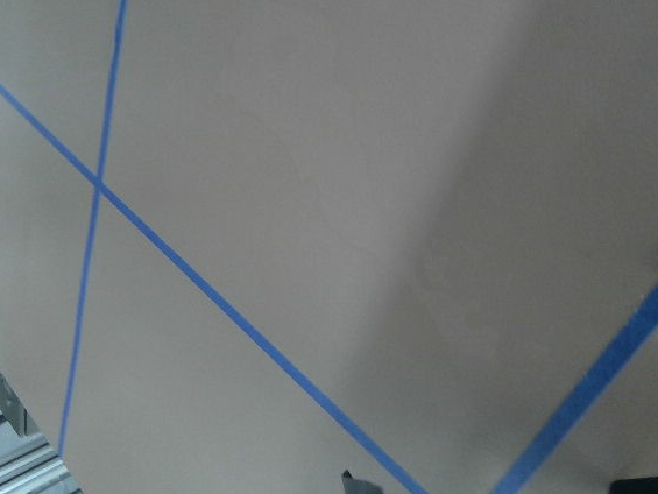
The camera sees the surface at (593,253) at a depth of 0.243 metres.
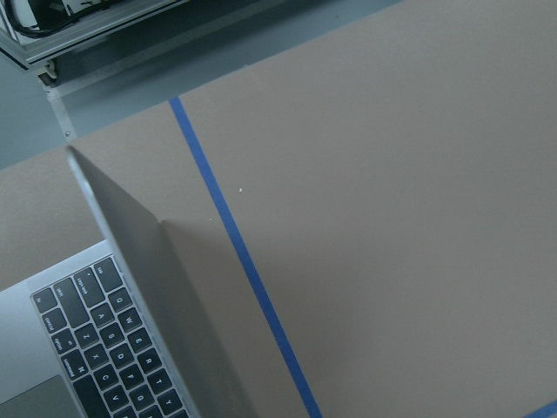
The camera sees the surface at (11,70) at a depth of 1.243 metres.
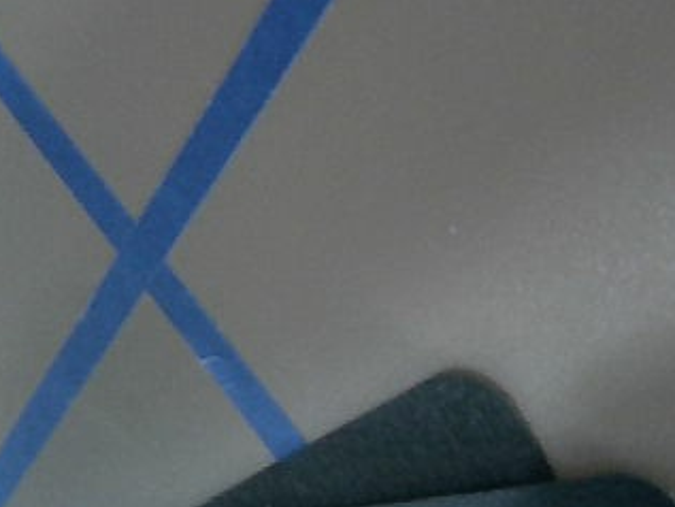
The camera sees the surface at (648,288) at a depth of 0.142 metres.
